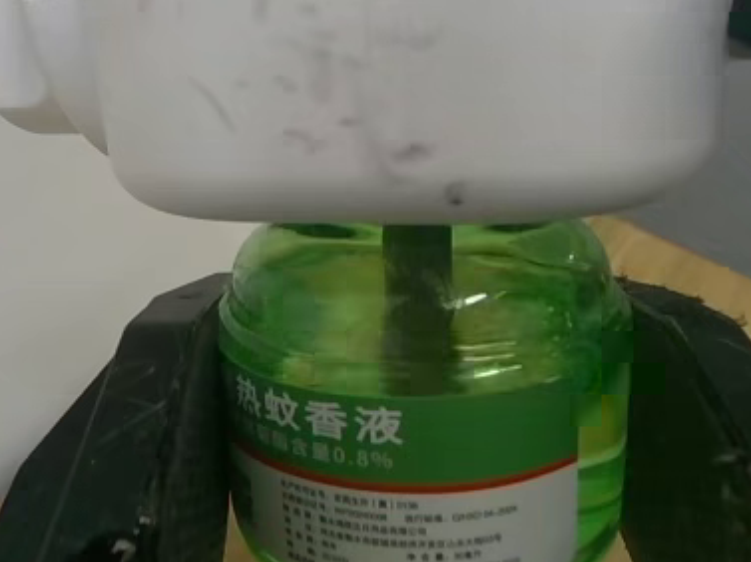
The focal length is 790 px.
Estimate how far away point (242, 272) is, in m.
0.076
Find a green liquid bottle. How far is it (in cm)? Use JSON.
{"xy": [427, 447], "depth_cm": 6.6}
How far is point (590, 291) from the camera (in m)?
0.072
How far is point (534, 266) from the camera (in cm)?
6.8
